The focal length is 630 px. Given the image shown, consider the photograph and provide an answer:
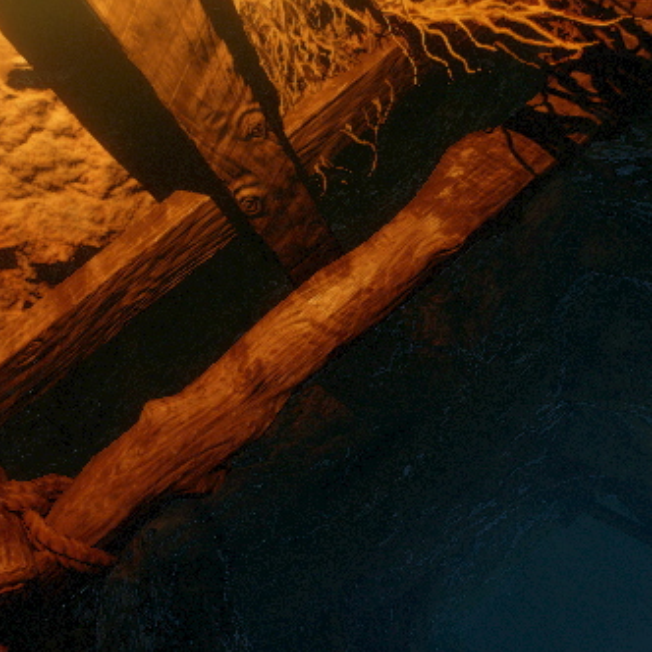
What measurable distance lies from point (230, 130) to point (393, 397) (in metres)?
3.29

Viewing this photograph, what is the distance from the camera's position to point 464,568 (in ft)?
36.2

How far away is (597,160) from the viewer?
4.43 meters

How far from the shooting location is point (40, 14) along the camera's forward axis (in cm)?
203

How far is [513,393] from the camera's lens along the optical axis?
6.96 meters

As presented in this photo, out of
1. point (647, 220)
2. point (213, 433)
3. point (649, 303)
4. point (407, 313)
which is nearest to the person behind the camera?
point (213, 433)

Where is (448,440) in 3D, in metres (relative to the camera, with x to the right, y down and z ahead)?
(1.31, 1.20, 6.90)

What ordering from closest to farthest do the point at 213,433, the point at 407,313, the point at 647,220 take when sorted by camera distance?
the point at 213,433 < the point at 407,313 < the point at 647,220

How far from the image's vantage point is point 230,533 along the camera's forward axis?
17.6 ft

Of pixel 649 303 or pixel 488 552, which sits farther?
pixel 488 552

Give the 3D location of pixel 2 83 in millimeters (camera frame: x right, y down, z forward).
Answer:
(-1138, -859, 2128)

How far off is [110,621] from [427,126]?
11.5 feet

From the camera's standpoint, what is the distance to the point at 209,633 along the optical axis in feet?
16.5

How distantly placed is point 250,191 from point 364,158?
1.05 m

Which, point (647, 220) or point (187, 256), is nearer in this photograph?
point (187, 256)

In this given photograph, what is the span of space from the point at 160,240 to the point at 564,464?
8270 mm

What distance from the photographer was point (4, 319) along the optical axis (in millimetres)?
2574

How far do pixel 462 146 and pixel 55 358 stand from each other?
6.46ft

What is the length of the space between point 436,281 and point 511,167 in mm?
1933

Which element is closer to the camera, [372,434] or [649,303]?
[372,434]

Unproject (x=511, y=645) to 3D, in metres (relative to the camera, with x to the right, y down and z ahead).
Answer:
(4.00, 6.81, 14.33)

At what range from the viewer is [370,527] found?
7.06 m

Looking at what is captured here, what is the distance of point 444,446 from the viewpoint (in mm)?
6928
